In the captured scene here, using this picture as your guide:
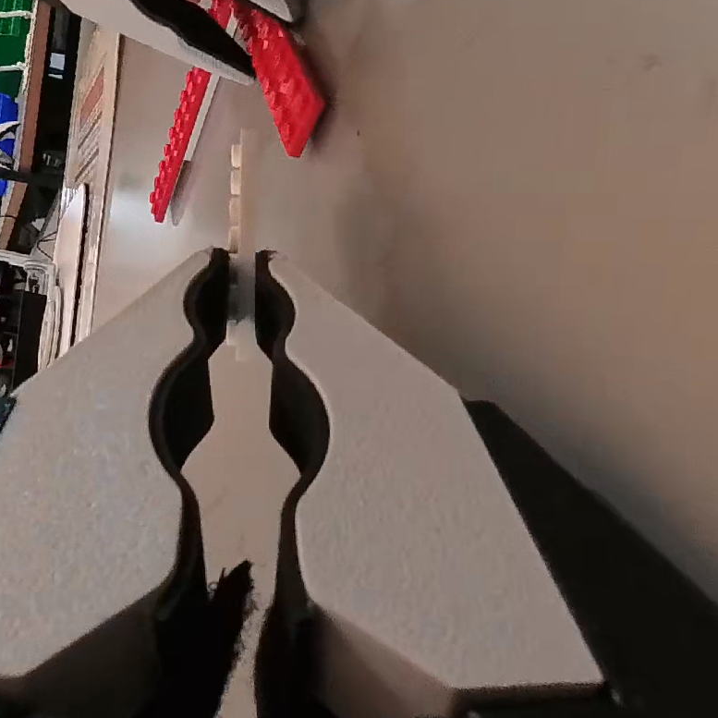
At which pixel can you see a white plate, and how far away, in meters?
[240,190], 0.146 meters

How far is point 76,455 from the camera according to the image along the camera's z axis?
0.083 meters

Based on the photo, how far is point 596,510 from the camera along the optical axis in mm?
87

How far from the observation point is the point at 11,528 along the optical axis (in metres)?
0.073

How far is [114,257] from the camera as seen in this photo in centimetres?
40.7

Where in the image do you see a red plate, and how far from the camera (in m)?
(291, 85), 0.186 m

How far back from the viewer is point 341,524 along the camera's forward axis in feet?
0.262

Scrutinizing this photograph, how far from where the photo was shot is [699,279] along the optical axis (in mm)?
92

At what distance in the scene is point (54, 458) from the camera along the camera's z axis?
3.21 inches
